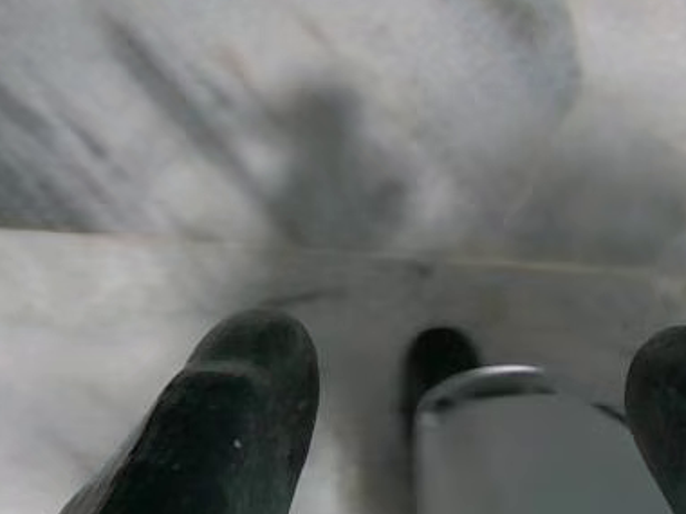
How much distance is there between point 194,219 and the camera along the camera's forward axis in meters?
0.64

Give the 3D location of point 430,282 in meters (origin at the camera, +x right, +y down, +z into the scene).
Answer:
(0.077, 0.022, 0.632)

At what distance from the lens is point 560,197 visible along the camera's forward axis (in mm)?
636

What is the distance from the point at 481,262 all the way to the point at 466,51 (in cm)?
18.6

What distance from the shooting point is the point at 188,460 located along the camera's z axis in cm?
6.5

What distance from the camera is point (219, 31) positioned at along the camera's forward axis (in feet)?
2.15

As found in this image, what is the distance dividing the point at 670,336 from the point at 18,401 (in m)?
0.64

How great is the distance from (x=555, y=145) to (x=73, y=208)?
0.41 m

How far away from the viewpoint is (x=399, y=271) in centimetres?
63.3

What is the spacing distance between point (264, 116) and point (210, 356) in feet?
1.91

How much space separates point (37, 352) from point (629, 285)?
50.8 centimetres

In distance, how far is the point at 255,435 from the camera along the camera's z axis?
0.07 meters

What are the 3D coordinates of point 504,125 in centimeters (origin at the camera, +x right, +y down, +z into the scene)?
(14.3, -11.6, 64.2)

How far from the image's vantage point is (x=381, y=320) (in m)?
0.63

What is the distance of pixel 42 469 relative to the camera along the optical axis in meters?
0.63

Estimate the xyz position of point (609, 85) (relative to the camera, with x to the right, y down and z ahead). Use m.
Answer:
(0.239, -0.154, 0.644)

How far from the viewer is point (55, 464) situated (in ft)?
2.08
